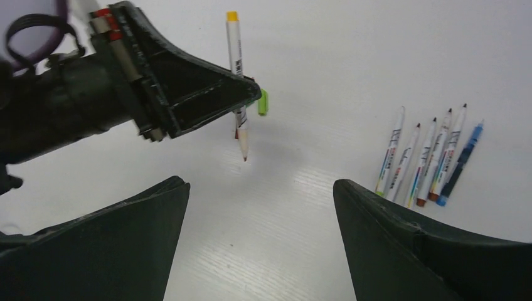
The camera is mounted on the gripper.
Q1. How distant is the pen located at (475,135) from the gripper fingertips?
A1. 32.3 cm.

